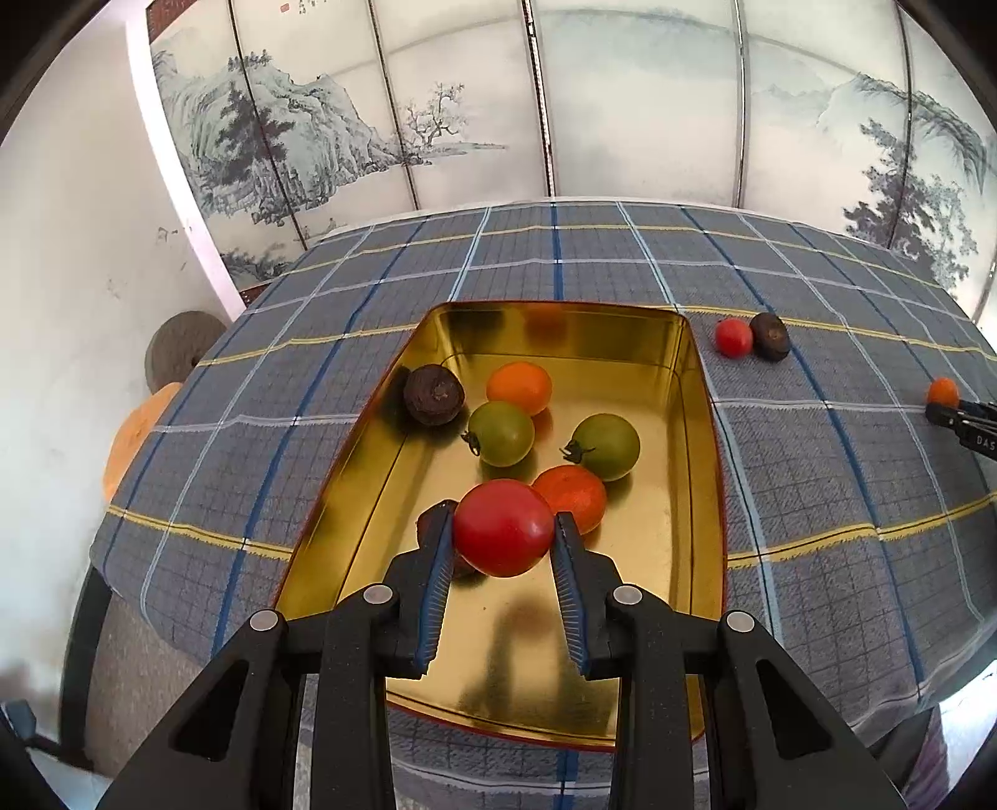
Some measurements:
Q: width of the dark brown fruit located at x=434, y=395 more than 3 inches? (Y/N)
A: N.
Q: Where the dark brown fruit located at x=434, y=395 currently is, that's where the orange located at x=569, y=488 should go; what's the move in the camera's left/right, up/down and forward/back directions? Measure in inches. Use signs: + is left and up and forward.
A: +2.8, +1.8, +2.4
